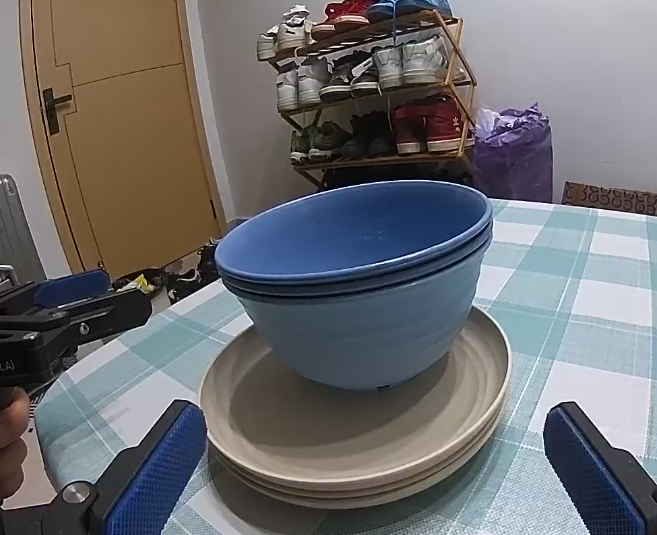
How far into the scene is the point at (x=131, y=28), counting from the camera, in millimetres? 1685 millimetres
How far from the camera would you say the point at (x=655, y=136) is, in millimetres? 901 millimetres
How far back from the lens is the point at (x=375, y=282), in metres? 0.176 metres
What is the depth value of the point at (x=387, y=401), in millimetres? 244 millimetres
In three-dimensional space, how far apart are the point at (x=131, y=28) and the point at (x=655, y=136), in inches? 90.1 inches
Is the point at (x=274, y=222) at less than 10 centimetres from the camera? no
